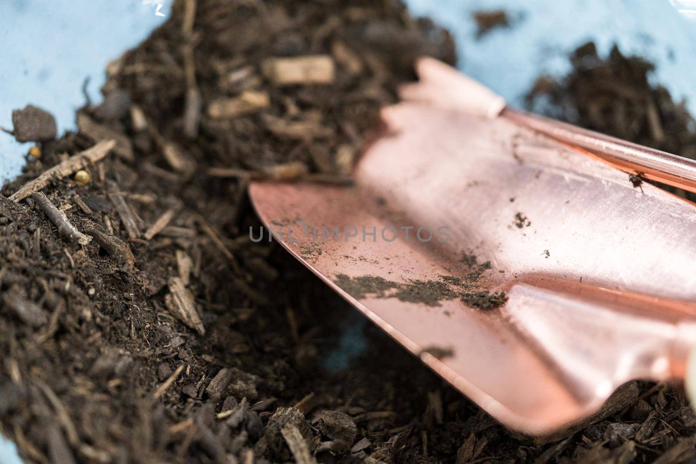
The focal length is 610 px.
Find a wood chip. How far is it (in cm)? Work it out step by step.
Location: (64, 169)
Edges: (10, 198), (115, 142)
Apparent size = √((115 - 10)² + (198 - 142)²) = 119 px
Physical size ≈ 3.2 cm
Depth = focal length × physical size / apparent size = 610 × 3.2 / 119 = 16.4 cm
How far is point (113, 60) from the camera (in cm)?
19.0
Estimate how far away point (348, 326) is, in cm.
18.8
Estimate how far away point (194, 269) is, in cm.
17.4
